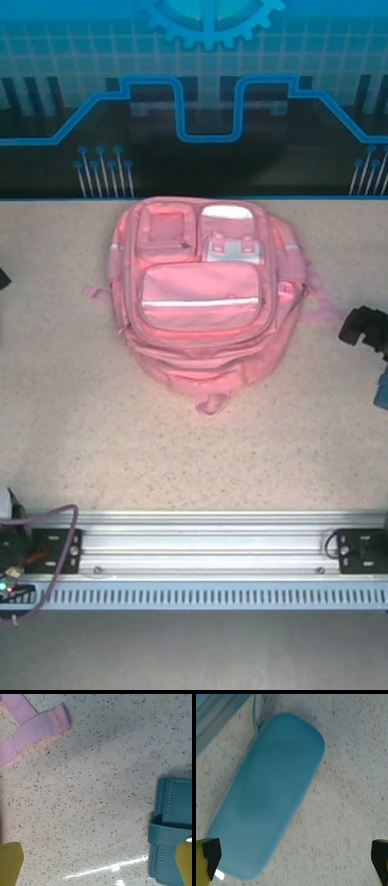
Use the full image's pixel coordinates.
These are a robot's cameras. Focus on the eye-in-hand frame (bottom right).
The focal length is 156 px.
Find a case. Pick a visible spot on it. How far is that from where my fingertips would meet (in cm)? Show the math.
Where the fingertips would meet: pixel (294, 847), depth ≈ 9.3 cm
Case: pixel (271, 790), depth ≈ 15.0 cm
Ahead = object depth - fingertip depth = 15.0 - 9.3 = 5.7 cm
Right of the fingertips ≈ -2.2 cm
Down from the fingertips ≈ -3.4 cm
Straight-line distance = √(ahead² + right² + down²) = √(5.7² + (-2.2)² + (-3.4)²) = 7.0 cm
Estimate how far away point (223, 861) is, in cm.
14.8
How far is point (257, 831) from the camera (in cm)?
15.1
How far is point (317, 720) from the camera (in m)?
0.201
